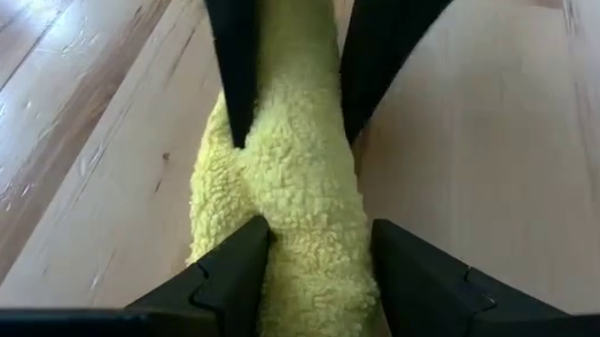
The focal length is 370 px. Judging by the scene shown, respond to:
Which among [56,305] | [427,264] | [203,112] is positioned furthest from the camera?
[203,112]

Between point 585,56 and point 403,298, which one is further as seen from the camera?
point 585,56

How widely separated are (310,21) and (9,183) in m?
0.10

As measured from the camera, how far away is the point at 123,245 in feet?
0.34

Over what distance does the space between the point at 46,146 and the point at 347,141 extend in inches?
3.81

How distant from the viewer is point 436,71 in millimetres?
136

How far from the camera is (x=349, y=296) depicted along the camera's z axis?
9.4 centimetres

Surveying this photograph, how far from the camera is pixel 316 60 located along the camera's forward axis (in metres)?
0.11

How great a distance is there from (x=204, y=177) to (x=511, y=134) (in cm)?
10.0

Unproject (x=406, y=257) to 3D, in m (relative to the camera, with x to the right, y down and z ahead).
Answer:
(0.024, 0.020, 0.082)

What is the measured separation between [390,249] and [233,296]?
0.144 feet

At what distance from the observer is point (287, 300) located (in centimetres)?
9.6

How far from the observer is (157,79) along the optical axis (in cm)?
13.2

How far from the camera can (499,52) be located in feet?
0.46

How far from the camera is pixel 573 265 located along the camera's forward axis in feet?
0.34

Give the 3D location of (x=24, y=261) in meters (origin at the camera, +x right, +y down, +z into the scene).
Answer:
(-0.077, 0.026, 0.101)

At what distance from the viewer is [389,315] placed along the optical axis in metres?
0.09

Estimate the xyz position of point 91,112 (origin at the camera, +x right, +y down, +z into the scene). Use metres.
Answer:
(-0.071, -0.019, 0.124)

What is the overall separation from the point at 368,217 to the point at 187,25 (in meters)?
0.10

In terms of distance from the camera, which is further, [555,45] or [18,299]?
[555,45]

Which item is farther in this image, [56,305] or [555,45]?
[555,45]

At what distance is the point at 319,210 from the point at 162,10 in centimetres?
10.6

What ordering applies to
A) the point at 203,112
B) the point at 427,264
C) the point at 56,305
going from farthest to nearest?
the point at 203,112 > the point at 56,305 > the point at 427,264
